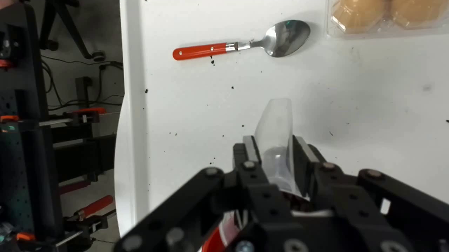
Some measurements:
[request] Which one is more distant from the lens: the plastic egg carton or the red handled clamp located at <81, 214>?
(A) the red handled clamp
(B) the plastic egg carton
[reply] A
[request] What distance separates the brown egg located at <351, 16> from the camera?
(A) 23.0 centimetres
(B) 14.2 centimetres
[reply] A
